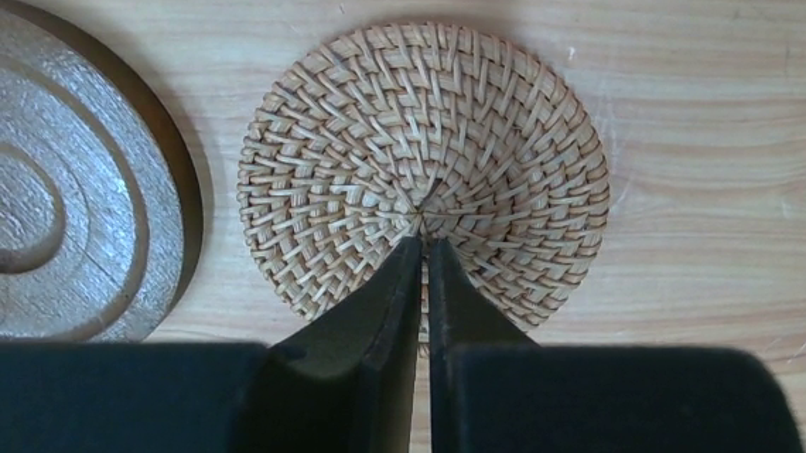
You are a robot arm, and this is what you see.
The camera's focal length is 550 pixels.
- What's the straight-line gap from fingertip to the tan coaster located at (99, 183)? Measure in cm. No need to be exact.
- 9 cm
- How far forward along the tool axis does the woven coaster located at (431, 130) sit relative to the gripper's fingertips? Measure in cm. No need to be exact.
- 2 cm
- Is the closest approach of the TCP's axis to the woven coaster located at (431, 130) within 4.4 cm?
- Yes
